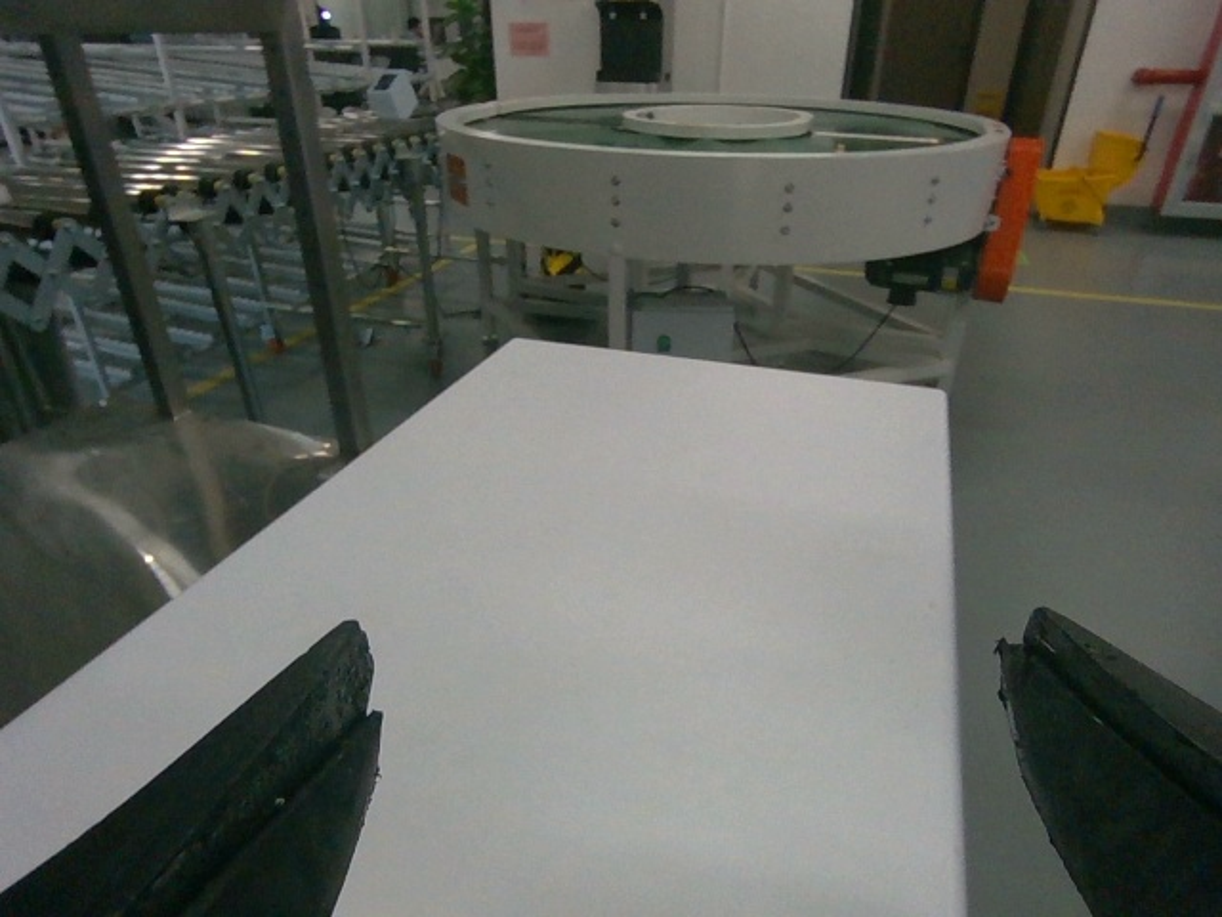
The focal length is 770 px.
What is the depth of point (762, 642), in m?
0.479
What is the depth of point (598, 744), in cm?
41.0
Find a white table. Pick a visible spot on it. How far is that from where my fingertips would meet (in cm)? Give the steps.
Where the fingertips would meet: at (693, 648), depth ~ 10.0 cm
White table: at (631, 572), depth ~ 54.3 cm
Forward = object depth - fingertip depth = 54.3 - 10.0 = 44.3 cm
Right of the fingertips ~ -0.5 cm
Down from the fingertips ~ 4.6 cm
Straight-line distance = sqrt(forward**2 + right**2 + down**2) = sqrt(44.3**2 + (-0.5)**2 + 4.6**2) = 44.5 cm
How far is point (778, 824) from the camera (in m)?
0.369
